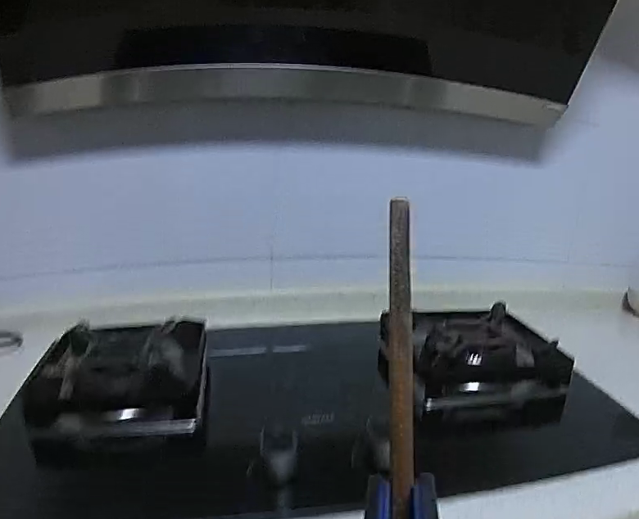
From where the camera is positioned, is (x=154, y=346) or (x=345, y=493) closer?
(x=345, y=493)

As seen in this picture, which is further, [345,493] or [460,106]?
[460,106]

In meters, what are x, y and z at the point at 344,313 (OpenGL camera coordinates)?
(0.043, -0.093, -0.871)

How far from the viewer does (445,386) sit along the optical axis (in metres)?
0.560

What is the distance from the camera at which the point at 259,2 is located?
629mm

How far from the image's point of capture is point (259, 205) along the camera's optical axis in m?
0.852

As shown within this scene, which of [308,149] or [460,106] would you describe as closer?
[460,106]

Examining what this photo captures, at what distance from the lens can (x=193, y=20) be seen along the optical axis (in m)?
0.631

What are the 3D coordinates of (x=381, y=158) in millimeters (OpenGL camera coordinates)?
(103, 178, -867)

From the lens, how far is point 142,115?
2.568ft

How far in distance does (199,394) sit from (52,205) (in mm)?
485

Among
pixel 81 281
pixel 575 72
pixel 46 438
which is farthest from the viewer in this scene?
pixel 81 281

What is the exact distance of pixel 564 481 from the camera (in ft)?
1.361

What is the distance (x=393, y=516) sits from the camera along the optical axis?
106 mm

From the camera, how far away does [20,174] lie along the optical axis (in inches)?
29.97

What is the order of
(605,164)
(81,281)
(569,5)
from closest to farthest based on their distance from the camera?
(569,5) → (81,281) → (605,164)

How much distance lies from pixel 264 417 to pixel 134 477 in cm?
16.4

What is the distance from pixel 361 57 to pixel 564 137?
0.472 m

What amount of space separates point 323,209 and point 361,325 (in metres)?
0.210

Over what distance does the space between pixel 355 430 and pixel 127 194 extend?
1.819ft

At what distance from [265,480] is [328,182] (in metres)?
0.550

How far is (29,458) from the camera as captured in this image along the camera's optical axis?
0.441 metres

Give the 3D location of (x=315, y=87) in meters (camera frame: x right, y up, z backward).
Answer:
(-0.012, 0.260, -0.731)
